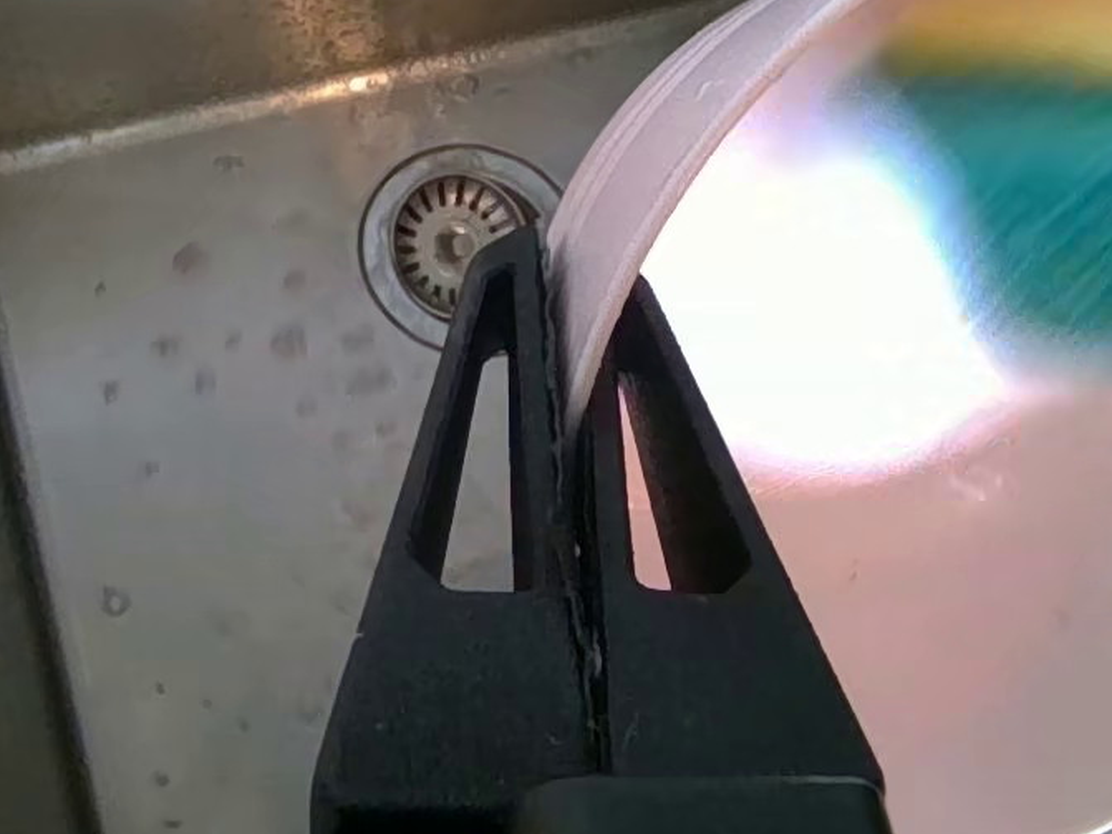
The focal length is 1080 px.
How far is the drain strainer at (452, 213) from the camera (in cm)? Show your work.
Physical size: about 10.2 cm
Opposite edges: (379, 303), (502, 153)
Size in the image = sqrt((502 - 379)^2 + (303 - 153)^2) = 194 px
Distance from the camera = focal length * physical size / size in the image = 1080 * 10.2 / 194 = 56.8 cm
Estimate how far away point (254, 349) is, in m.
0.511
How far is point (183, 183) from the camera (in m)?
0.526
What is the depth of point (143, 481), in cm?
48.4
